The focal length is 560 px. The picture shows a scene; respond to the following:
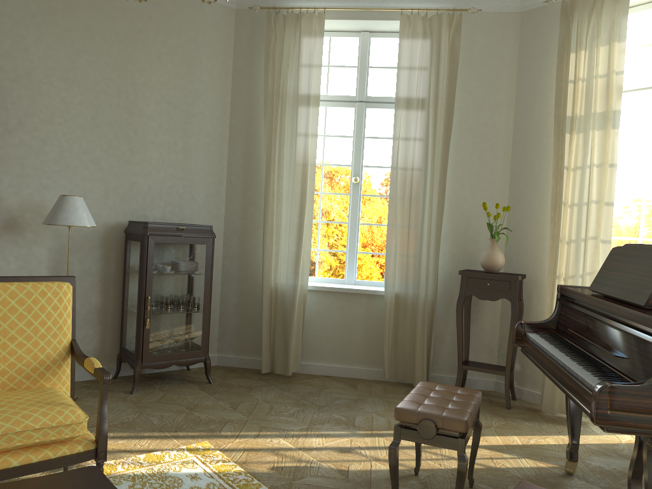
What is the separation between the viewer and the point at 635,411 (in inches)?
81.5

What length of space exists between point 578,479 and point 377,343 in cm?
229

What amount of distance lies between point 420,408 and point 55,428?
1.67m

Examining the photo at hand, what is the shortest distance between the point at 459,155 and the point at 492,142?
12.6 inches

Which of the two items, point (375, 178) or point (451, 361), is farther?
point (375, 178)

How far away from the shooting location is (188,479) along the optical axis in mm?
3087

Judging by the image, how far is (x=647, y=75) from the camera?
4.58 metres

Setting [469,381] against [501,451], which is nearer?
[501,451]

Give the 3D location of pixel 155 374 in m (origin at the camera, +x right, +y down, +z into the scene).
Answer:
(-1.55, 1.18, 5.14)

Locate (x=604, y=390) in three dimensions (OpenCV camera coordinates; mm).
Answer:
(1027, 539, 2082)

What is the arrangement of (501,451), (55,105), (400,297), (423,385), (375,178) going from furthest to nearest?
(375,178) → (400,297) → (55,105) → (501,451) → (423,385)

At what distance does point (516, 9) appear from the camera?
202 inches

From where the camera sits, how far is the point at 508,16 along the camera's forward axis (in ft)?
17.0

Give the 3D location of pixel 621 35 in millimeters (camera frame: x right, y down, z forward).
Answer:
(2232, -1574, 4262)

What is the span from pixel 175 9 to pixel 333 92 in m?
1.66

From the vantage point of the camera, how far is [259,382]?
507 cm

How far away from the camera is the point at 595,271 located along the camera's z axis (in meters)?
4.45

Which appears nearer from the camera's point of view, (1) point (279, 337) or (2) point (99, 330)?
(2) point (99, 330)

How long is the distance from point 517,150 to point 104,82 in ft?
12.1

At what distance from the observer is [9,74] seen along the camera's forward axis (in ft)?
14.3

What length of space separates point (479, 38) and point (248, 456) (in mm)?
4107

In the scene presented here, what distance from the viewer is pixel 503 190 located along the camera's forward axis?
521 cm

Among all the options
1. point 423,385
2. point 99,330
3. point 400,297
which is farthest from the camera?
point 400,297
